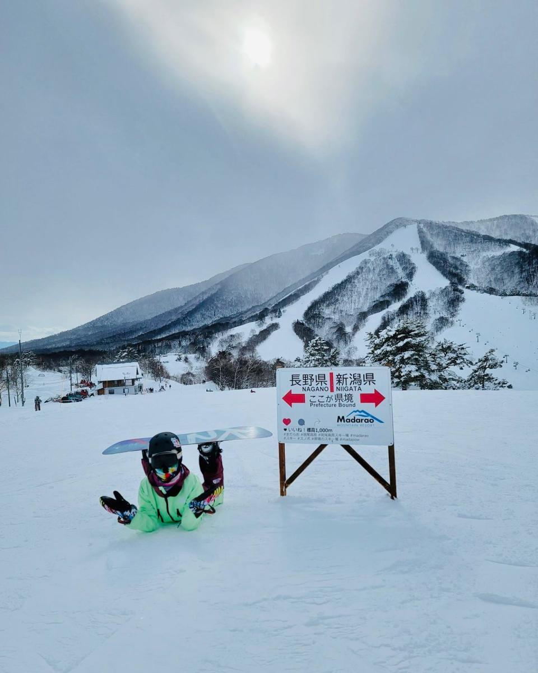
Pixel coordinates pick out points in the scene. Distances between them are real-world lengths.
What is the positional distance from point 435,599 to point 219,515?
2.56 metres

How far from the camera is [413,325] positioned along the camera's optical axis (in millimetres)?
30734

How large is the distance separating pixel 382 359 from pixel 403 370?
9.66 ft

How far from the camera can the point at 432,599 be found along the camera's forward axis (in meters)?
2.63

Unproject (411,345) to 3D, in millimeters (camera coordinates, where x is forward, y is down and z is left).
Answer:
(29781, 746, -12208)

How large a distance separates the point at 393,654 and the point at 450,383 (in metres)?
34.4

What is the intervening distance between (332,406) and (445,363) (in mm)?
35064

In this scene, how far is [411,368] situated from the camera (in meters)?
28.9

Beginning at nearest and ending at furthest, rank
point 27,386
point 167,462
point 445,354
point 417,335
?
point 167,462 → point 417,335 → point 445,354 → point 27,386

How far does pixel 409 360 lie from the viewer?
96.2 feet

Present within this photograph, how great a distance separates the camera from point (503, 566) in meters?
3.03

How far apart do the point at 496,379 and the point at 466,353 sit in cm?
503

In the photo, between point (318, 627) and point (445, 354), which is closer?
point (318, 627)

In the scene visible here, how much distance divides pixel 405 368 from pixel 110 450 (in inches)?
1081

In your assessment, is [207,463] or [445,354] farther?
[445,354]

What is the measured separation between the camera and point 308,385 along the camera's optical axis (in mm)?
4789

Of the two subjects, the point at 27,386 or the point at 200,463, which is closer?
the point at 200,463

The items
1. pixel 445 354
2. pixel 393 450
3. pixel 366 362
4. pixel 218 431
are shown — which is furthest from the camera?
pixel 445 354

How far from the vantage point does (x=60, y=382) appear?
76750mm

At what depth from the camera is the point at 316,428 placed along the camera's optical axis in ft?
15.6

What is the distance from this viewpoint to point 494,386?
40.2m

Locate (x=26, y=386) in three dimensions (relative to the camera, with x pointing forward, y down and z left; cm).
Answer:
(6719, 972, 4699)

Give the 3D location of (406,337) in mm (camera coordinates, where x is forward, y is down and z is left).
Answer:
(30281, 73, -12021)
